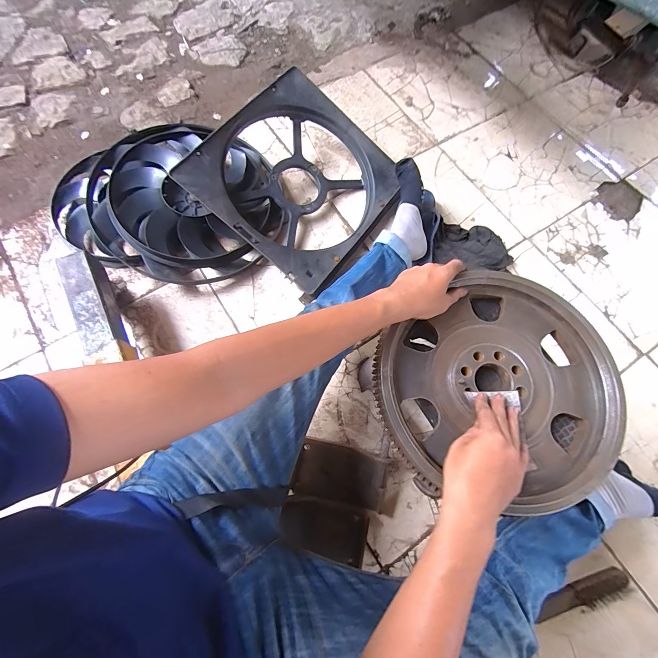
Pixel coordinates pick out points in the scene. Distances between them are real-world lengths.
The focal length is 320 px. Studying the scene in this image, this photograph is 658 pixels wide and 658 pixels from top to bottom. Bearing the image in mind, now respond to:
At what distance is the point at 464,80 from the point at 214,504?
1.406 m

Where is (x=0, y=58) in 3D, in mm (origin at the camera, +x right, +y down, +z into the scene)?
(-1001, -824, 986)

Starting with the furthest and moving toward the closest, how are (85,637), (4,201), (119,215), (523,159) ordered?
1. (523,159)
2. (4,201)
3. (119,215)
4. (85,637)

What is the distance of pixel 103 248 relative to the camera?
32.04 inches

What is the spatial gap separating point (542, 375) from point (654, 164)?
1.053 m

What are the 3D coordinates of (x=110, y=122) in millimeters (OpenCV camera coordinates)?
(-653, -616, 968)

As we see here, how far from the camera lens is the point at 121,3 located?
1144 millimetres

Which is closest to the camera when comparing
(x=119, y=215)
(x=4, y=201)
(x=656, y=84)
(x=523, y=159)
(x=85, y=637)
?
(x=85, y=637)

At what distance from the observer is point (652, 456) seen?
71.8 cm

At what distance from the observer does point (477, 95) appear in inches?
42.51

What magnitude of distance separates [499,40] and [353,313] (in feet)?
4.635

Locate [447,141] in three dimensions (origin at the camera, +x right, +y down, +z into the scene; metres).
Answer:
(0.375, -0.594, 1.025)

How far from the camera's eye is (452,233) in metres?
0.891

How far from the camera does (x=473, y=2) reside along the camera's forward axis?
119.0cm

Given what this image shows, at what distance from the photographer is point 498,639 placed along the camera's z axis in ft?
1.421

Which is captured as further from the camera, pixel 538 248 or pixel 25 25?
pixel 25 25

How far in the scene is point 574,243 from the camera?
0.909 meters

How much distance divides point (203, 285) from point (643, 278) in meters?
1.170

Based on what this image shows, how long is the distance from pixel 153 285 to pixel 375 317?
67.8 centimetres

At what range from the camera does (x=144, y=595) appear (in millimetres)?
264

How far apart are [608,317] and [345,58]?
116.7cm

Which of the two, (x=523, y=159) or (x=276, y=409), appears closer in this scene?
(x=276, y=409)
